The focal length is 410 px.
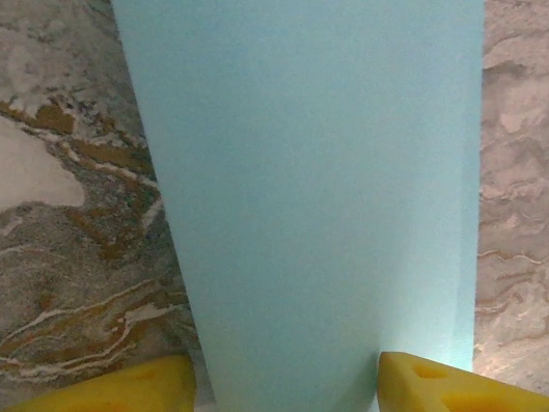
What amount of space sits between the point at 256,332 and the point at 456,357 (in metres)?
0.09

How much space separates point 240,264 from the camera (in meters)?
0.09

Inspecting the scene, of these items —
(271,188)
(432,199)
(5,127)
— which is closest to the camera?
(5,127)

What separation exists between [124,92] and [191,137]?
0.54 inches

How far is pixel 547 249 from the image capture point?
148 mm

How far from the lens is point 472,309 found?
0.14 m

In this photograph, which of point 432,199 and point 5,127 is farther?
point 432,199

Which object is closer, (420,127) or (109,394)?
(109,394)

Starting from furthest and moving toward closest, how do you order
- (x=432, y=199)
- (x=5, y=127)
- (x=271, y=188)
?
(x=432, y=199)
(x=271, y=188)
(x=5, y=127)

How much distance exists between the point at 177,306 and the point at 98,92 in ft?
0.15

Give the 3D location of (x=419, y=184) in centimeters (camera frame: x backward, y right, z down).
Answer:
(-10.4, 3.7, -0.6)

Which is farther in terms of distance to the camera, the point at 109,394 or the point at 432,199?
the point at 432,199

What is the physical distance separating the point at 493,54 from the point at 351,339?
3.31 inches

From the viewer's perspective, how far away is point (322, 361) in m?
0.10

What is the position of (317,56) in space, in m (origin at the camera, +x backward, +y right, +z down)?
(-0.082, 0.008, -0.030)

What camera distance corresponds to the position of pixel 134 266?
8.0 centimetres

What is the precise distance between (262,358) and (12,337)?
0.05 meters

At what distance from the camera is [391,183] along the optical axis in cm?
9.9

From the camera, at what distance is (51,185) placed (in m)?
0.07

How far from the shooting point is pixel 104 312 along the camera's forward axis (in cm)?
8.0

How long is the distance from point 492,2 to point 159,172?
9.3 cm

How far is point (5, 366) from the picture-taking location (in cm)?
7.4

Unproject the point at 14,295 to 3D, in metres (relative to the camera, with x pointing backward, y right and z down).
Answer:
(-0.071, -0.046, 0.016)
